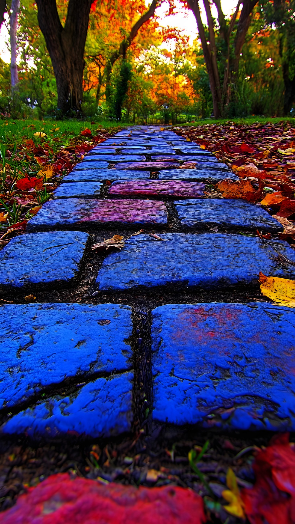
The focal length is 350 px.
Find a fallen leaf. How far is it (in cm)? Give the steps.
Position in the image: (240, 190)
Edge pixels: (215, 186), (262, 192)
Apparent span = √((262 - 215)² + (192 - 186)²) = 47 px
Real span ≈ 7.7 cm
Depth = focal length × real span / apparent span = 350 × 7.7 / 47 = 57.3 cm
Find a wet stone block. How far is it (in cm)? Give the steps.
Position in the image: (97, 214)
Edge pixels: (27, 222), (166, 210)
Apparent span = √((166 - 27)² + (222 - 210)²) = 140 px
Real span ≈ 20.1 cm
Depth = focal length × real span / apparent span = 350 × 20.1 / 140 = 50.3 cm
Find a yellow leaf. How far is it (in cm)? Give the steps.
Position in the image: (233, 496)
Edge pixels: (228, 468), (236, 516)
Apparent span = √((236 - 228)² + (516 - 468)²) = 49 px
Real span ≈ 2.7 cm
Depth = focal length × real span / apparent span = 350 × 2.7 / 49 = 19.3 cm
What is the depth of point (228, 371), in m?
0.254
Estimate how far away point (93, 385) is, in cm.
24.8
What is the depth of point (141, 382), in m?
0.255
